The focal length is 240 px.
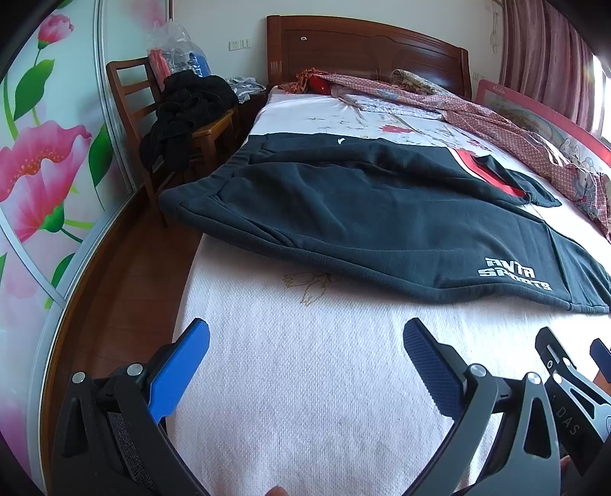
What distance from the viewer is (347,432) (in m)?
0.118

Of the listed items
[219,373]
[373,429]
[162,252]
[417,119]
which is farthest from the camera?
[162,252]

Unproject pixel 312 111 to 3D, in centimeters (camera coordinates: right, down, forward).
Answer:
(2.4, -49.3, 69.5)

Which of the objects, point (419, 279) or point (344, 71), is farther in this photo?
point (344, 71)

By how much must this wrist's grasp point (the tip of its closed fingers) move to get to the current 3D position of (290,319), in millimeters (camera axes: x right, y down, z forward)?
(-11, 13, 44)

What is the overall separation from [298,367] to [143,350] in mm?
766

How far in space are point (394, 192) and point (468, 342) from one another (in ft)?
0.666

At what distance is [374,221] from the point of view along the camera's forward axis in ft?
0.794

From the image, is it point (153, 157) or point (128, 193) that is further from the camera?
point (128, 193)

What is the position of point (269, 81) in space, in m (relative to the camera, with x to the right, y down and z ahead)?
(-0.260, -1.254, 1.335)

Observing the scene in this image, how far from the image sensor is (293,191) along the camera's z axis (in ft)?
0.854

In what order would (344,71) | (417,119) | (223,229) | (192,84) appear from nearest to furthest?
(223,229), (192,84), (417,119), (344,71)

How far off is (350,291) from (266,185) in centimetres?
16.2

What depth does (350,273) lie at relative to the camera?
184 mm

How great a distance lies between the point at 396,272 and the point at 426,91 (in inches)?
57.96

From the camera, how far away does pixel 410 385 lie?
0.136 meters

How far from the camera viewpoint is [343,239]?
0.730 ft

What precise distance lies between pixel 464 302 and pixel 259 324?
18.3 centimetres

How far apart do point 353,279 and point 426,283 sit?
2.57 inches

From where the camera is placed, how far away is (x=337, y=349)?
0.158m

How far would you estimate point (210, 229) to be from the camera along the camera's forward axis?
0.207 m

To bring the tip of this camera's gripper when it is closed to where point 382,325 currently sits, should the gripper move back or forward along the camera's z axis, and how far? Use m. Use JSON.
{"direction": "forward", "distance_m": 0.038}

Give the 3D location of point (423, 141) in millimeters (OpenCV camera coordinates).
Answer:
(317, -308, 520)

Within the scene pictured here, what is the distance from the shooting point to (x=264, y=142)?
1.263ft

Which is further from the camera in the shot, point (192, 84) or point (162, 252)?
point (162, 252)

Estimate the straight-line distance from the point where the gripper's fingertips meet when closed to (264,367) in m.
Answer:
0.054

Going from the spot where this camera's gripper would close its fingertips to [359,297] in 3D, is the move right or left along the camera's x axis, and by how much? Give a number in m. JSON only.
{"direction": "right", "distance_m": 0.045}
